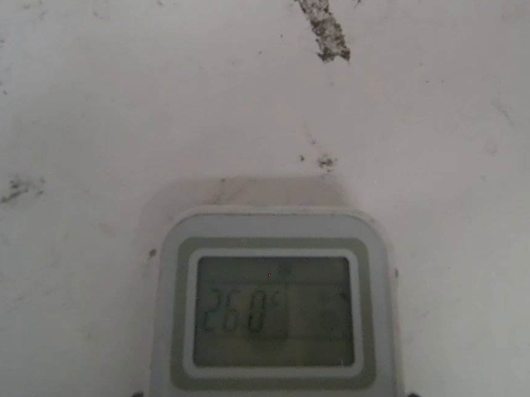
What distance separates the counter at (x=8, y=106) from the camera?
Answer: ~4.7 inches.
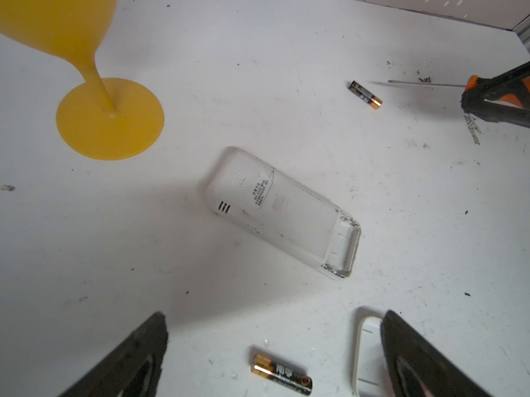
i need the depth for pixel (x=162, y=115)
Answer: ~7.8 inches.
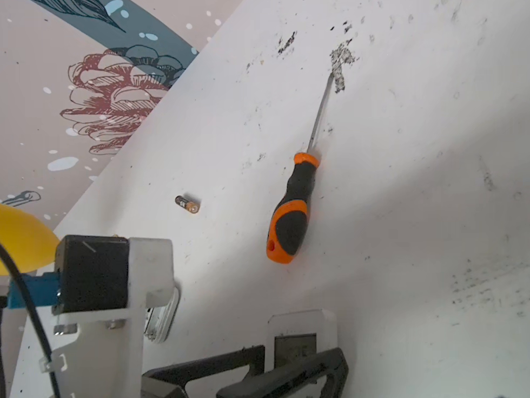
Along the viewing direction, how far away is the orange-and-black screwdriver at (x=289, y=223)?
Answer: ~10.3 inches.
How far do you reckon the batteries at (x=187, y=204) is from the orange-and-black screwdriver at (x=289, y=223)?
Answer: ~7.0 inches.
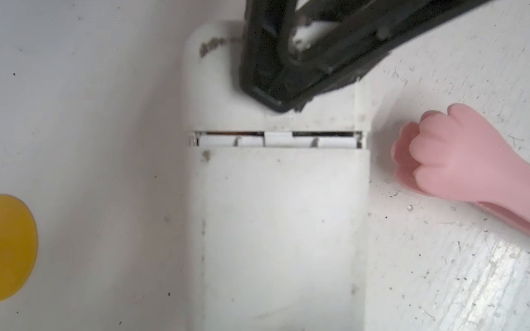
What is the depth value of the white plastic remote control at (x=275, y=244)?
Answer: ~3.2 inches.
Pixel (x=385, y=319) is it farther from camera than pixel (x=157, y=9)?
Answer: No.
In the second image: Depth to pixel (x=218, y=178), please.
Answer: ~7.0 inches.
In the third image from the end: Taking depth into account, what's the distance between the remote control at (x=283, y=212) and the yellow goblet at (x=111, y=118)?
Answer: ~6.1 inches.
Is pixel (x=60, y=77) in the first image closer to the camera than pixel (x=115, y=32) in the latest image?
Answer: Yes.
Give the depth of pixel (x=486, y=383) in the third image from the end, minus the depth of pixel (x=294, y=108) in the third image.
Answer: -5.5 inches.
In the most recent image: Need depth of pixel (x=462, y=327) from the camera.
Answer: ~6.2 inches.
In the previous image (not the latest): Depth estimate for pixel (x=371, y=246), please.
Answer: ~8.9 inches.
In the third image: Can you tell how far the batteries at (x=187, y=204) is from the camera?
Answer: ~16.2 inches.
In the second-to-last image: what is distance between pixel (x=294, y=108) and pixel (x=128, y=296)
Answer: ~8.5 inches.
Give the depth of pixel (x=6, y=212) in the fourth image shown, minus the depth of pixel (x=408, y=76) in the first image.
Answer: 3.9 inches.
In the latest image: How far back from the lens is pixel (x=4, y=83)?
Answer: ~9.7 inches.
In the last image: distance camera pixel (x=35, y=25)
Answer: ~9.9 inches.
